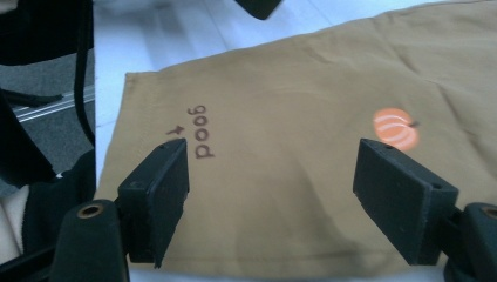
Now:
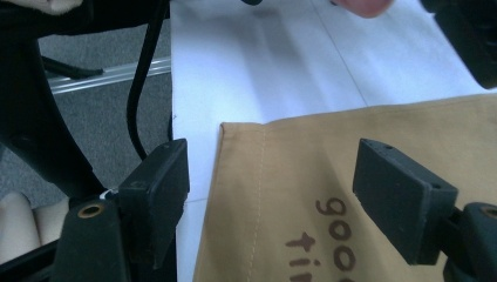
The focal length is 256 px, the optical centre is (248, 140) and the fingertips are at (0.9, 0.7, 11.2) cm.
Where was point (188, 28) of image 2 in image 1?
[106, 23]
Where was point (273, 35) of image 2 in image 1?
[166, 19]
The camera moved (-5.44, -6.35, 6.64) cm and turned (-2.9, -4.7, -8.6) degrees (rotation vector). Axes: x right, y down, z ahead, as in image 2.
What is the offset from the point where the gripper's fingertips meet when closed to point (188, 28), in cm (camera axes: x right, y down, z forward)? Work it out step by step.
Same point in image 1: (106, 23)
Lens distortion: small
Corrected for the turn = (106, 23) rotated by (2.9, 4.7, 8.6) degrees = (148, -6)
Disparity in x = 148 − 188 = -40 px
Pixels from centre = 148 − 248 = -100 px
Depth = (focal length × move right − pixels from centre × move ahead) ÷ disparity = (256 × (-5.44) − (-100) × 6.64) ÷ (-40) = (-1392.64 − (-664)) ÷ (-40) = -728.64 ÷ (-40) = 18.2 cm
Right of the camera = (x − centre x) × depth ÷ focal length = (188 − 248) × 18.2 ÷ 256 = -4.3 cm
Down from the camera = (y − centre y) × depth ÷ focal length = (28 − 140) × 18.2 ÷ 256 = -8.0 cm
Offset = (right, down, depth) − fingertips = (-4.3, -8.0, 18.2) − (0.9, 0.7, 11.2) = (-5.2, -8.7, 7.0) cm
Between the fingers? no
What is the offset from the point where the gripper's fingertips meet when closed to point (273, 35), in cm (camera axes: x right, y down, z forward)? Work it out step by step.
Same point in image 1: (166, 19)
Lens distortion: small
Corrected for the turn = (166, 19) rotated by (2.9, 4.7, 8.6) degrees = (207, -4)
Disparity in x = 207 − 273 = -66 px
Pixels from centre = 207 − 248 = -41 px
Depth = (focal length × move right − pixels from centre × move ahead) ÷ disparity = (256 × (-5.44) − (-41) × 6.64) ÷ (-66) = (-1392.64 − (-272.24)) ÷ (-66) = -1120.4 ÷ (-66) = 17.0 cm
Right of the camera = (x − centre x) × depth ÷ focal length = (273 − 248) × 17.0 ÷ 256 = 1.7 cm
Down from the camera = (y − centre y) × depth ÷ focal length = (35 − 140) × 17.0 ÷ 256 = -7.0 cm
Offset = (right, down, depth) − fingertips = (1.7, -7.0, 17.0) − (0.9, 0.7, 11.2) = (0.8, -7.7, 5.8) cm
Between the fingers? no
